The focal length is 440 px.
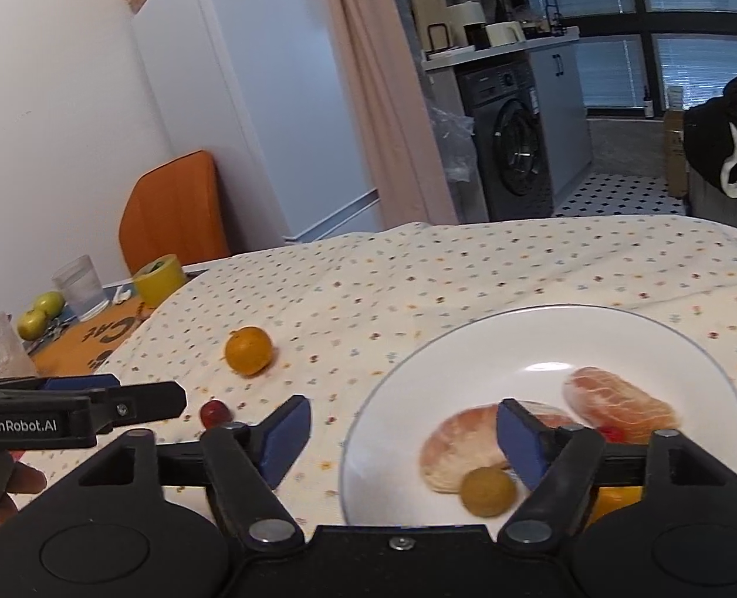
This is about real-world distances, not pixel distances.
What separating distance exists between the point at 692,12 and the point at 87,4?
2813mm

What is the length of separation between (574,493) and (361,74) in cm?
126.9

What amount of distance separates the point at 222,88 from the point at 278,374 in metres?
0.90

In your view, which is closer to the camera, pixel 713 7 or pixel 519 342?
pixel 519 342

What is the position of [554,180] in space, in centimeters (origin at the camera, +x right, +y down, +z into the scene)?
(95.6, -61.9, 207.2)

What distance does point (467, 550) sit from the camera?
0.173 feet

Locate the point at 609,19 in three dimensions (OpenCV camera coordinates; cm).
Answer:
(138.1, -166.2, 189.5)

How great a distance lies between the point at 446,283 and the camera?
1.347 feet

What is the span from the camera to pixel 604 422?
0.654ft

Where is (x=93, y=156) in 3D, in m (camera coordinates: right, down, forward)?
(-0.902, -0.459, 1.165)

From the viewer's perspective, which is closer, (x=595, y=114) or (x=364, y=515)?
(x=364, y=515)

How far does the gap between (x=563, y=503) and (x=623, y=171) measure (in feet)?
9.30

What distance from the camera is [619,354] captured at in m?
0.23

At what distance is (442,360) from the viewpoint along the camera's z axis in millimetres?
270

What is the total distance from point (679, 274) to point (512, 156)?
1.59 metres

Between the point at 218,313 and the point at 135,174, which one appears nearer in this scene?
the point at 218,313

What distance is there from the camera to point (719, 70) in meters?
1.60

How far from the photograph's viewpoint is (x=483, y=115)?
1.56 meters

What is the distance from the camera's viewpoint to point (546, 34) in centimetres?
199.3

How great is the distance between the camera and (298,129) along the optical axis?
3.542 feet

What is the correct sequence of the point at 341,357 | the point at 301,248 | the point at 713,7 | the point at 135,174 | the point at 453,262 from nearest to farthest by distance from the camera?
the point at 341,357 → the point at 453,262 → the point at 301,248 → the point at 135,174 → the point at 713,7

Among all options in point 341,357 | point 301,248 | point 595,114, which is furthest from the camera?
point 595,114

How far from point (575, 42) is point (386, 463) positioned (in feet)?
8.98
